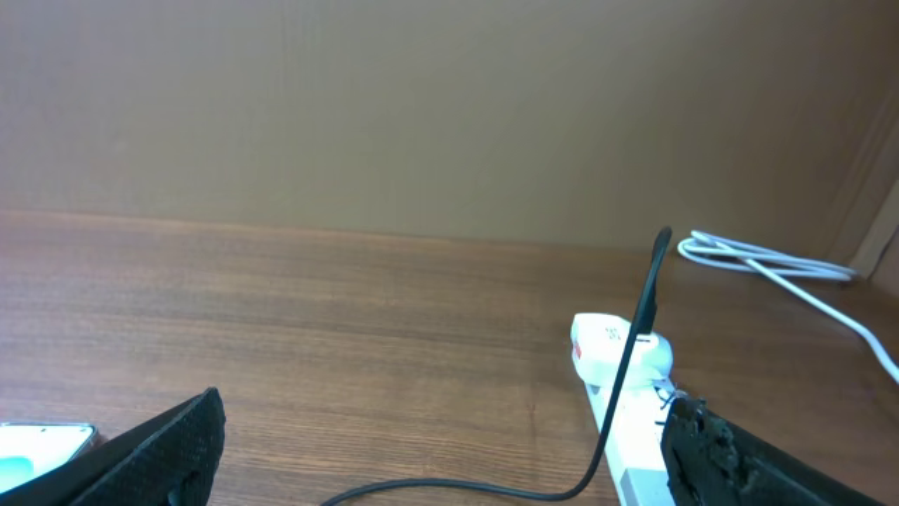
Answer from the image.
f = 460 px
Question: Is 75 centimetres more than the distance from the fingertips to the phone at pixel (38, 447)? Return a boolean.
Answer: True

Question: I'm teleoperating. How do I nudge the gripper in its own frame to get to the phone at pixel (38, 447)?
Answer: Left by 25.8 centimetres, down by 16.0 centimetres, forward by 13.5 centimetres

